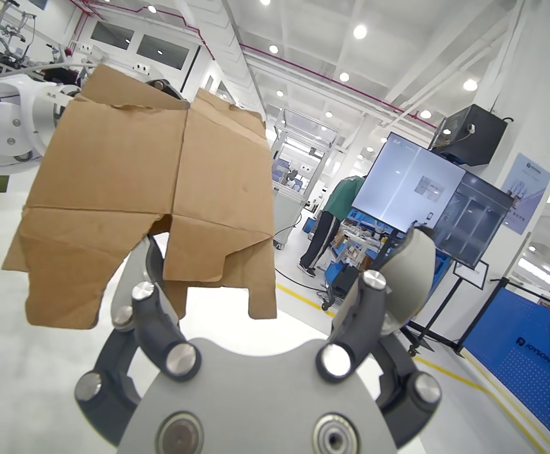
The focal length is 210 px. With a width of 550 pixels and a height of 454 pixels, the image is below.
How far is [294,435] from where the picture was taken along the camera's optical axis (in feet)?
0.148

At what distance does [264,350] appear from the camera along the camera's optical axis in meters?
0.400

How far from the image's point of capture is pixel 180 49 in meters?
5.366

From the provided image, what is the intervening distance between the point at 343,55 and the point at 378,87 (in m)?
1.091

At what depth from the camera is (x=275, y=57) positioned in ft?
16.238

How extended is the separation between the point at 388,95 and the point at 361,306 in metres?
5.899

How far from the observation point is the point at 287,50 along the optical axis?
178.60 inches

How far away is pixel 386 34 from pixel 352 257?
3.740 meters

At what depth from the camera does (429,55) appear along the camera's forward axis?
3091mm

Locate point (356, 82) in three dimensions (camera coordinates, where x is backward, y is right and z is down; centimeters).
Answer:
(-454.9, 207.8, -320.0)

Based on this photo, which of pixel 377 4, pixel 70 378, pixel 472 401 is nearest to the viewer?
pixel 70 378

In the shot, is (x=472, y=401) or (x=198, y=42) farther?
(x=198, y=42)

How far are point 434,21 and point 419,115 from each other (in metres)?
2.176

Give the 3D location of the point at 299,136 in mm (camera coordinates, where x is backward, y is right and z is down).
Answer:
(-3454, 559, -1440)

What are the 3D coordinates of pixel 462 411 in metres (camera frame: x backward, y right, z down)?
(-1.461, 1.605, 1.517)

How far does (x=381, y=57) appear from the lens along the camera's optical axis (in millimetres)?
3636

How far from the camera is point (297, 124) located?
3.585 metres

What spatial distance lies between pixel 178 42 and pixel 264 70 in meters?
2.492

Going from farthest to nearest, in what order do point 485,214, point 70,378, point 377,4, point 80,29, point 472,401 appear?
point 80,29, point 377,4, point 485,214, point 472,401, point 70,378

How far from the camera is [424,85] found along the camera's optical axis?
12.449ft

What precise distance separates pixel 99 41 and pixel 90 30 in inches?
14.06

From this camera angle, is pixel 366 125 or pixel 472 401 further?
pixel 366 125

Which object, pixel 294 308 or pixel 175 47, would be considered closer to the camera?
pixel 294 308
